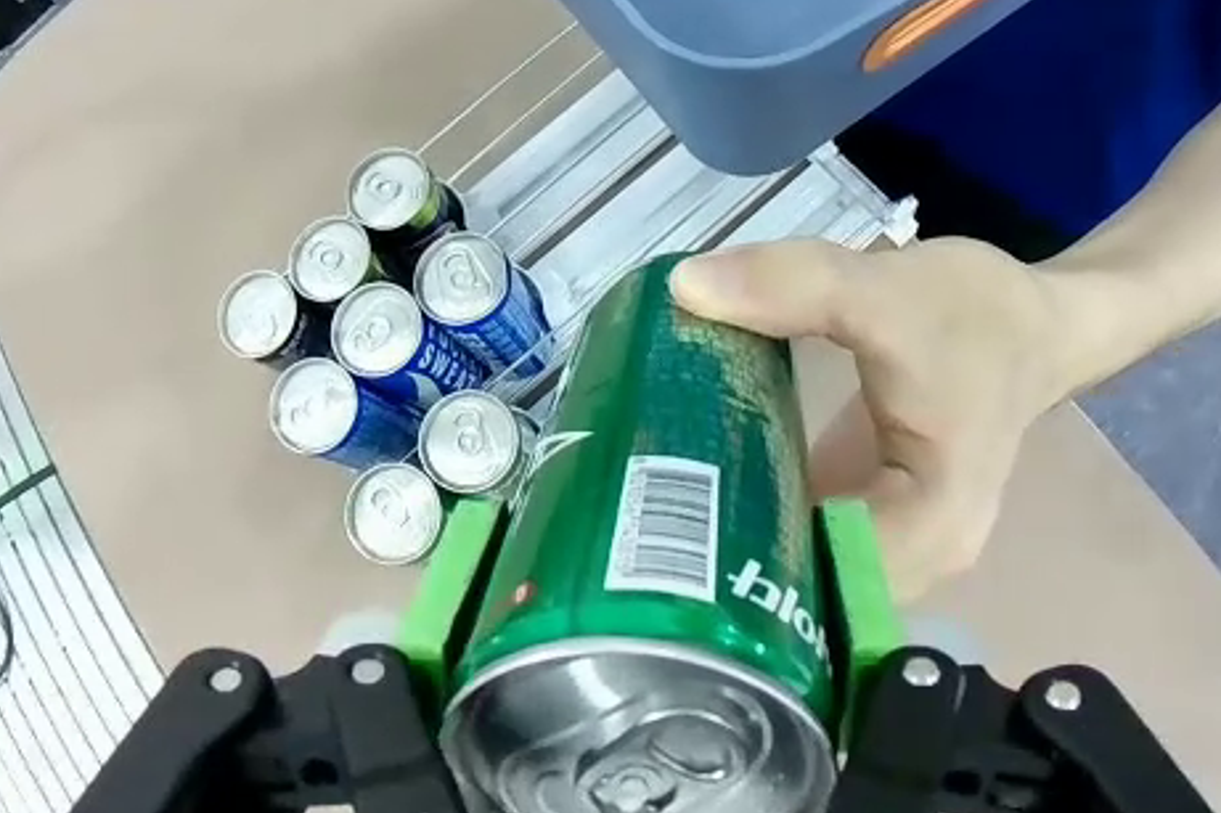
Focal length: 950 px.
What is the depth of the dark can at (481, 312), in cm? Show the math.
Actual size ≈ 5.0 cm
Endpoints: (457, 337), (522, 271)
Apparent size = √((522 − 457)² + (337 − 271)²) = 93 px
Depth = focal length × actual size ÷ apparent size = 950 × 5.0 ÷ 93 = 51.1 cm
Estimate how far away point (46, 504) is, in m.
0.769
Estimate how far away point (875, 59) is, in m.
0.304
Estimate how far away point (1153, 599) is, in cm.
52.9
